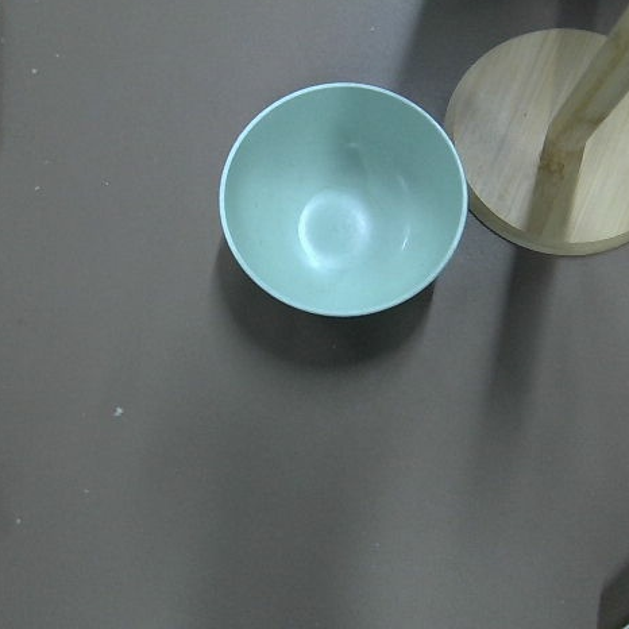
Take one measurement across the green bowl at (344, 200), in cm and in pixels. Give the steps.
Physical span ≈ 13.2 cm
Edges: (220, 199), (466, 199)
Span in pixels = 466 - 220 = 246 px
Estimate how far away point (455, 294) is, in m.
0.379
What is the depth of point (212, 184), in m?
0.401
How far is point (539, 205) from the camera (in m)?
0.377
